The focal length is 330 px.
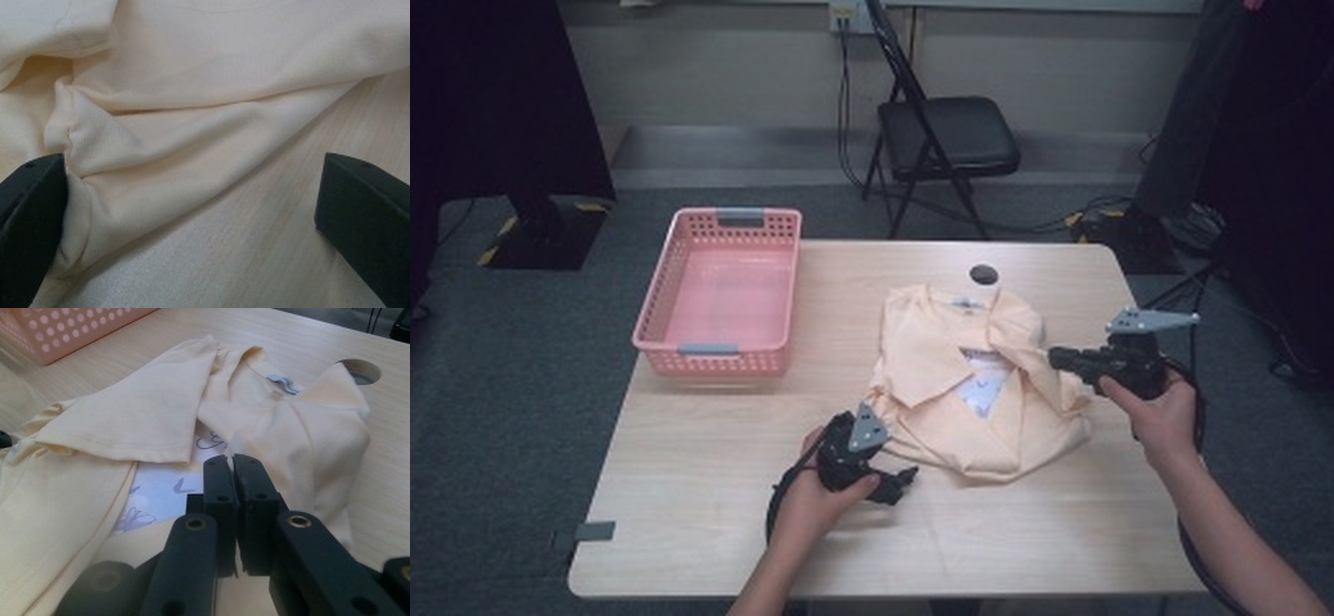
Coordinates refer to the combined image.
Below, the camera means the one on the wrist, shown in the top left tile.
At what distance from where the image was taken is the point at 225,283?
9.2 cm

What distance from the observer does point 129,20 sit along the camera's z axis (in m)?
0.147

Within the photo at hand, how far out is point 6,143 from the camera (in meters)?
0.087

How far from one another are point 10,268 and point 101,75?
0.078 meters

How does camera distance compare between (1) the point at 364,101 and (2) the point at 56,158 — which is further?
(1) the point at 364,101

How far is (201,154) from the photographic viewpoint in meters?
0.107

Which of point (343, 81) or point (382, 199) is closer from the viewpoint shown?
point (382, 199)

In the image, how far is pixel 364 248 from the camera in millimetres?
79

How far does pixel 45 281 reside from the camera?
0.085m

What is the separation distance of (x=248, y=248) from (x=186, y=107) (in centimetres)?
5.1

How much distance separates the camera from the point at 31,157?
0.084m

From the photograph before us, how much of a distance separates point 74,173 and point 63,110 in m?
0.019

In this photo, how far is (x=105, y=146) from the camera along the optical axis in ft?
0.309

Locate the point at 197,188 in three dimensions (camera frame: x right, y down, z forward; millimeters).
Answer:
(-3, 11, 102)

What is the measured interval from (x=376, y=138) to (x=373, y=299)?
6.0cm

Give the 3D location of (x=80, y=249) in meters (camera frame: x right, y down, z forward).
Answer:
(-0.032, 0.025, 0.080)

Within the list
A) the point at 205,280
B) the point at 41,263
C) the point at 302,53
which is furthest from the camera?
the point at 302,53
